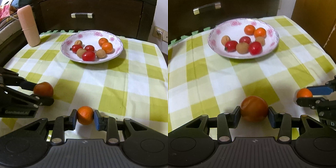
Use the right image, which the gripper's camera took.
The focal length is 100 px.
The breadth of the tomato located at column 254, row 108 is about 3.7 cm.
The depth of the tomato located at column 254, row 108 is 12.9 cm.
